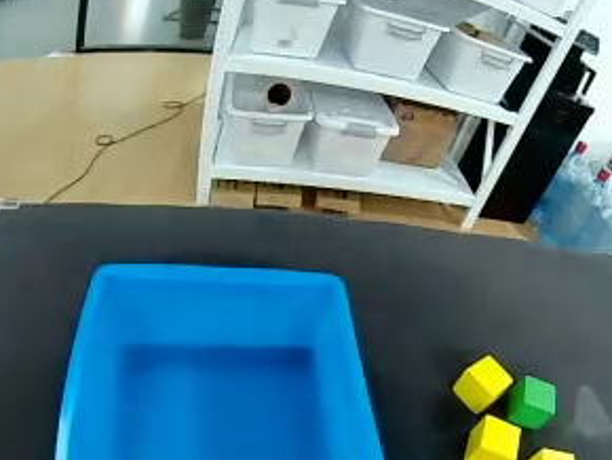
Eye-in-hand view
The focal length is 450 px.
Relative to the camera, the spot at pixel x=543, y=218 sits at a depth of 188 cm.
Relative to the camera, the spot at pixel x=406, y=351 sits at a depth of 35 cm.
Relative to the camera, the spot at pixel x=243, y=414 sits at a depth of 28 cm.
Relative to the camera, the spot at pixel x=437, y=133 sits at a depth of 171 cm.
